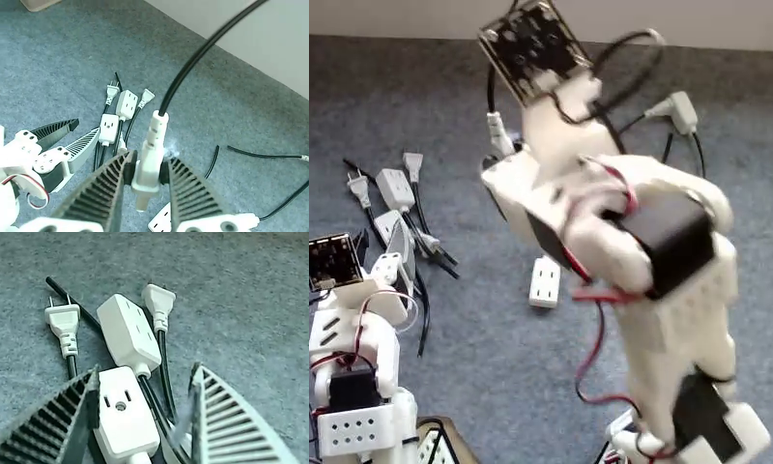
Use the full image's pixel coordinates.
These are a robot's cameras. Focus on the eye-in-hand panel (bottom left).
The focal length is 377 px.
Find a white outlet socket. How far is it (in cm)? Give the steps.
Pixel: (122, 416)
Endpoints: (102, 372), (135, 454)
Apparent size = √((135 − 102)² + (454 − 372)²) = 88 px
Physical size ≈ 4.5 cm
Depth = focal length × physical size / apparent size = 377 × 4.5 / 88 = 19.3 cm
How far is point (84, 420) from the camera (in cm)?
12.0
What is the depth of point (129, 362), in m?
0.209
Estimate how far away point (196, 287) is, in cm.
29.1
